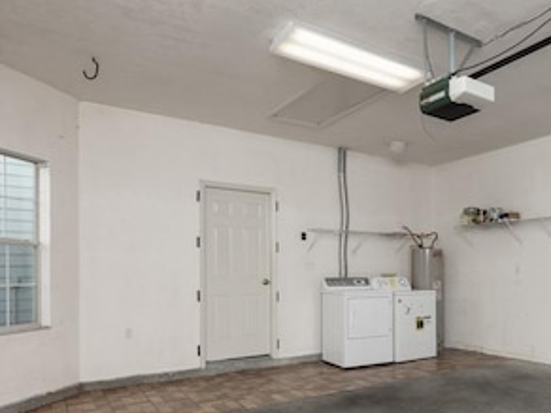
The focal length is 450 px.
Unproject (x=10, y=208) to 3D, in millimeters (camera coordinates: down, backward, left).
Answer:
(85, -4525, 2095)

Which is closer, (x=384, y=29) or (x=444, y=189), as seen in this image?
(x=384, y=29)

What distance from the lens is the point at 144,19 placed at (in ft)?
11.4

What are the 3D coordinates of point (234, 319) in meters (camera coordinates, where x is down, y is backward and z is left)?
(1.36, -5.48, 0.42)

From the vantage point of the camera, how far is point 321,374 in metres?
4.92

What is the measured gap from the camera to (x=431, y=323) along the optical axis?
18.2 ft

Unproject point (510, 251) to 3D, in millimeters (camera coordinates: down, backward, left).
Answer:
(571, -5389, -3101)

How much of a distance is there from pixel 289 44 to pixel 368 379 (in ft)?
10.6

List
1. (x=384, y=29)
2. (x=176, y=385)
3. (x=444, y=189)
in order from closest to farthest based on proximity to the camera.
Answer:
(x=384, y=29) → (x=176, y=385) → (x=444, y=189)

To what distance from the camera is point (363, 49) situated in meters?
3.34

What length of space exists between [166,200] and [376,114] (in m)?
2.40

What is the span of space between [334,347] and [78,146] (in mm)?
3357

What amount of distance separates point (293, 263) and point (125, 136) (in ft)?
7.35

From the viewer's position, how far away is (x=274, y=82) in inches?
166

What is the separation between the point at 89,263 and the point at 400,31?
3603mm

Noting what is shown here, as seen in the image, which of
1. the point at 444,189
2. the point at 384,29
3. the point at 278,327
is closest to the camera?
the point at 384,29

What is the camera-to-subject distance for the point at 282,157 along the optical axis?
5939 mm

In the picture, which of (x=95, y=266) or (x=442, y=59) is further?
(x=95, y=266)

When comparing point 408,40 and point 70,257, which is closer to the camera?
point 408,40

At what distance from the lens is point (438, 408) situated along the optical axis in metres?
3.35

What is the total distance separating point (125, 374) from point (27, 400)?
879 mm

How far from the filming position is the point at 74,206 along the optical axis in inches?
194

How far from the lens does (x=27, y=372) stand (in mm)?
4227
